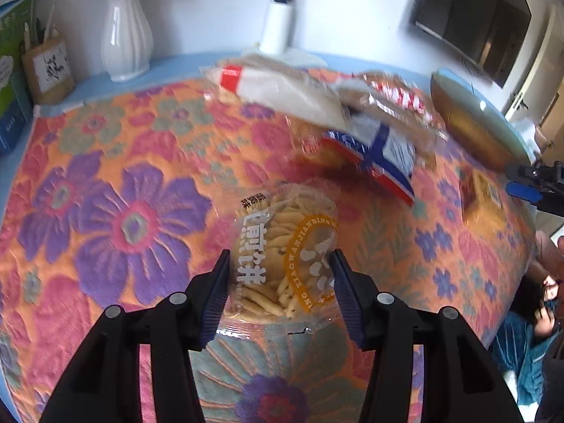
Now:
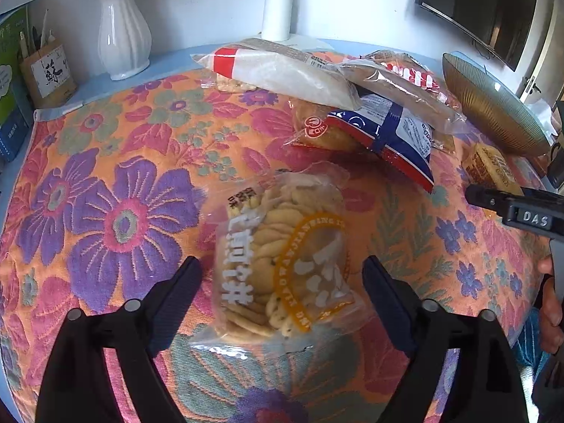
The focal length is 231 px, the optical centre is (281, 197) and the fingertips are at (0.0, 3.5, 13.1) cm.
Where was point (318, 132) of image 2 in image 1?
[314, 150]
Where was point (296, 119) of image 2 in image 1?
[294, 136]
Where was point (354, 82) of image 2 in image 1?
[347, 104]
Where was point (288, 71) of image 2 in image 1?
[289, 92]
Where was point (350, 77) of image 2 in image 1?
[344, 99]
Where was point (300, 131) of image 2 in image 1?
[297, 148]
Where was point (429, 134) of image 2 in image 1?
[412, 153]
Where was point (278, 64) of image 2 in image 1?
[280, 84]
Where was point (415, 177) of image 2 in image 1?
[397, 192]
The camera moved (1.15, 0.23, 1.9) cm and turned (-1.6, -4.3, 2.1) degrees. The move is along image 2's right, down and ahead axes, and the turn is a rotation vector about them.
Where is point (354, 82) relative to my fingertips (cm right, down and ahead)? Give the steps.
Match in image 1: (347, 104)
Lens distortion: too large to triangulate
Depth by eye: about 17.8 cm
Right of the camera: about 6.4 cm
Down from the camera: about -10.1 cm
Offset = (right, down, depth) - fingertips = (6.4, -10.1, 17.8) - (0.0, 3.5, 13.1) = (6.4, -13.6, 4.7) cm
Is that point where the fingertips would close? no
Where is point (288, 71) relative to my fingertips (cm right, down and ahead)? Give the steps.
Match in image 1: (289, 92)
Lens distortion: large, but it has little effect on this depth
Corrected for the turn = (289, 92) rotated by (1.6, 4.3, -2.1) degrees = (303, 83)
Disparity in x = 303 - 288 = 15 px
Pixels from centre = 303 - 281 = 22 px
Depth = (focal length * move right - pixels from centre * move ahead) / disparity = (231 * 1.15 - 22 * 1.9) / 15 = (265.65 - 41.8) / 15 = 223.85 / 15 = 14.9 cm
Right of the camera: about 0.5 cm
Down from the camera: about -9.1 cm
Offset = (right, down, depth) - fingertips = (0.5, -9.1, 14.9) - (0.0, 3.5, 13.1) = (0.5, -12.6, 1.8) cm
Is that point where the fingertips would close? no
